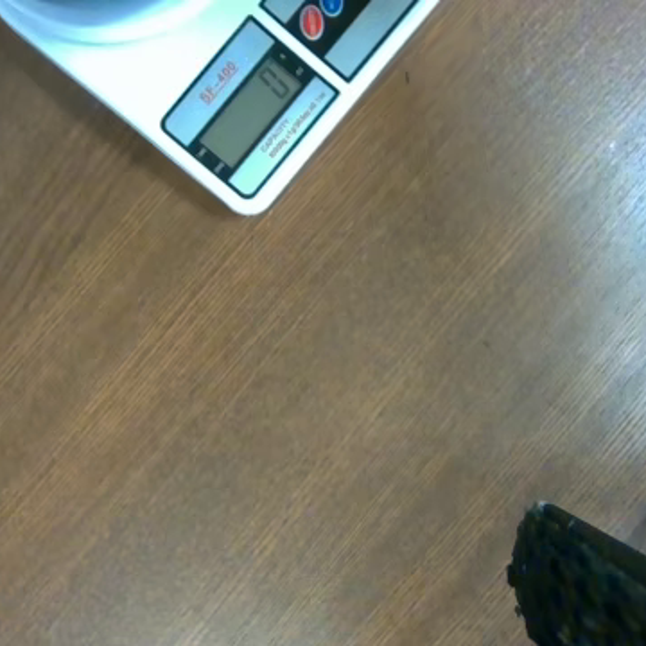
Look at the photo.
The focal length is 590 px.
With respect to the gripper tips, the lateral displacement of the scale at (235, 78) is 8 millimetres to the left.
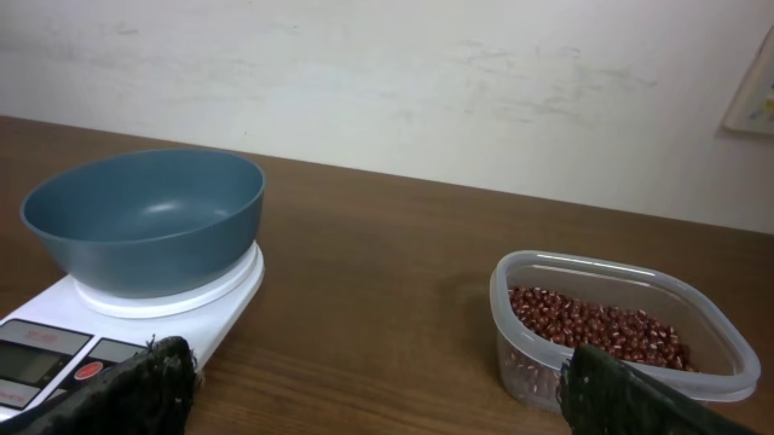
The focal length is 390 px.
With respect to the gripper tips, the lateral displacement of the scale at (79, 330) is 221 millimetres to the left.
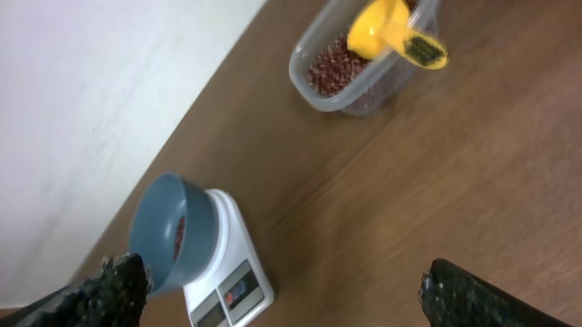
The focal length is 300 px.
With respect to the gripper tips, the lateral displacement of the yellow scoop is 84 millimetres to the right.
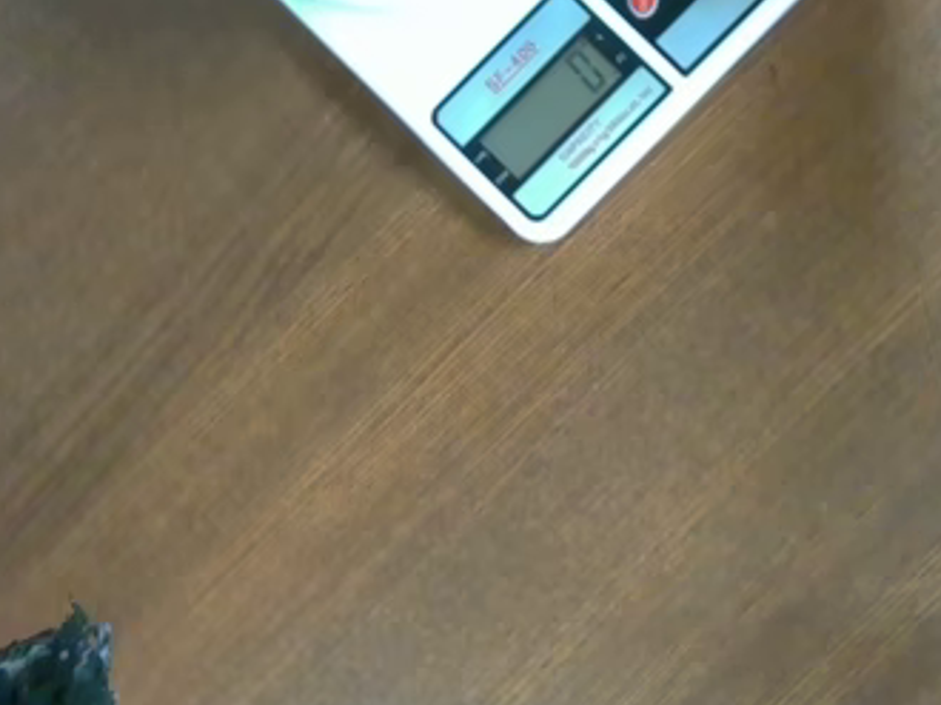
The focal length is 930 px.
With respect to the gripper tips, the lateral displacement of the scale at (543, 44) is 4 millimetres to the left.
